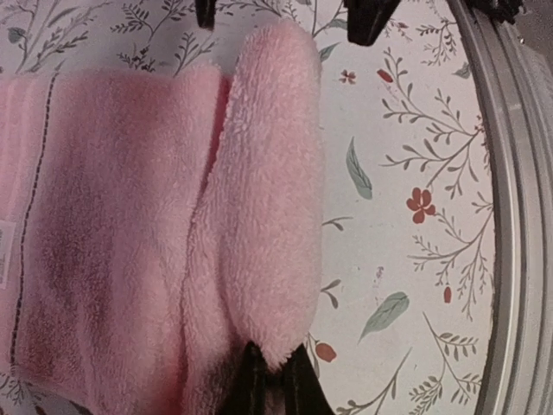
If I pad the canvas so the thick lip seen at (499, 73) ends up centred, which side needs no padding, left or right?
left
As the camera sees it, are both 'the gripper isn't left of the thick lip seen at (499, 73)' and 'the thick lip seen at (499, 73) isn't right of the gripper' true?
no
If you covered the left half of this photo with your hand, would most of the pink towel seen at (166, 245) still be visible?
no
